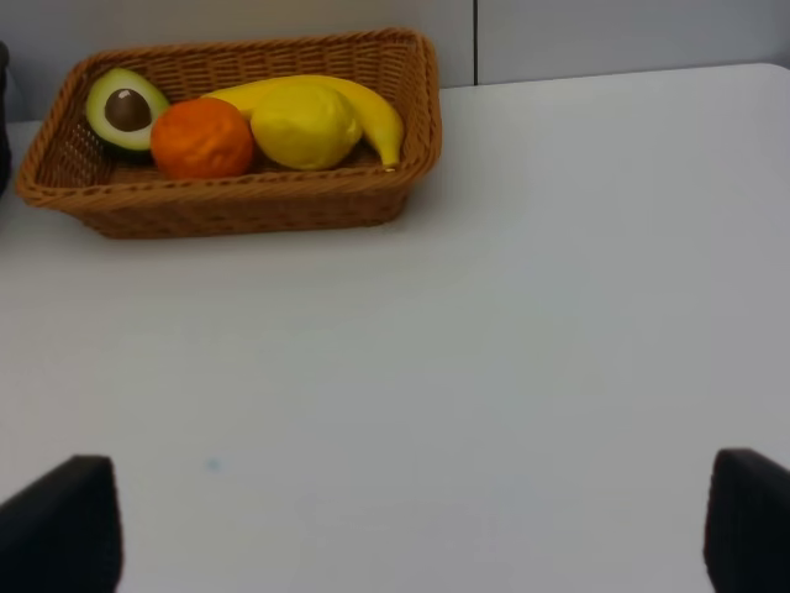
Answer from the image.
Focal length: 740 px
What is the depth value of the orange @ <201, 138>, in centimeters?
53.8 centimeters.
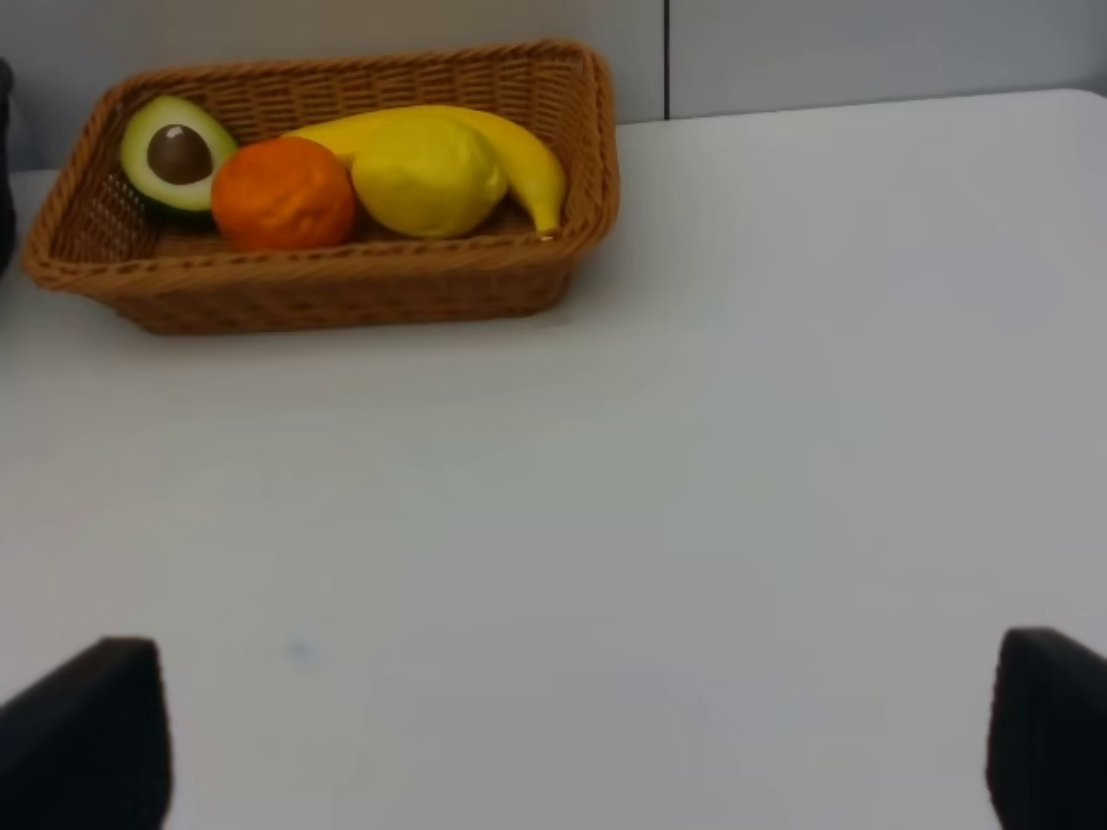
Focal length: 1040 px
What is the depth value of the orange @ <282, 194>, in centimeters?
53.8 centimeters.
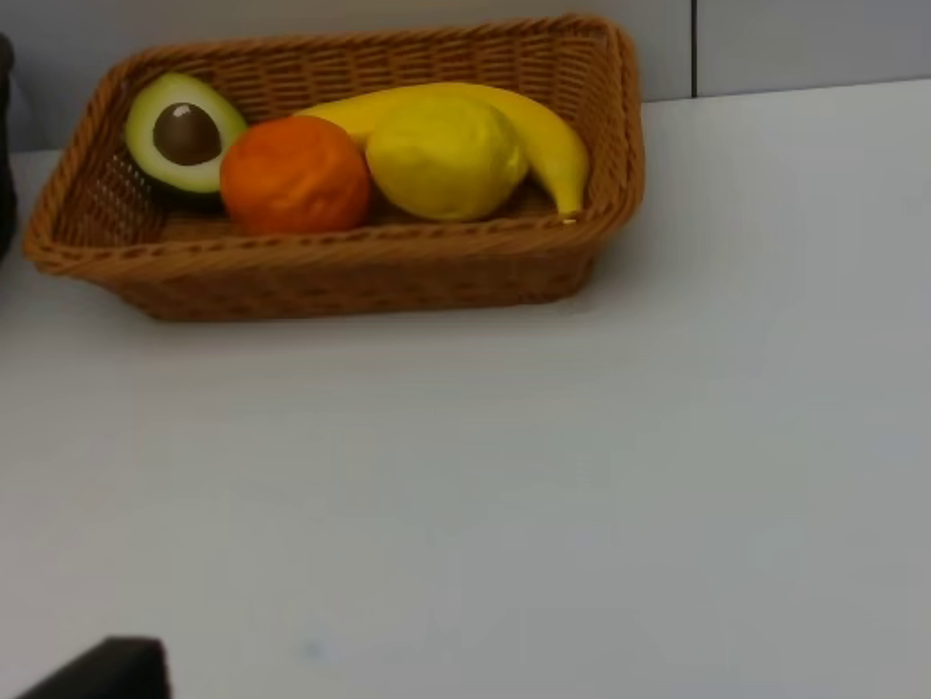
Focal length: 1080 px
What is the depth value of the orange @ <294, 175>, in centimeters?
53.8 centimeters.
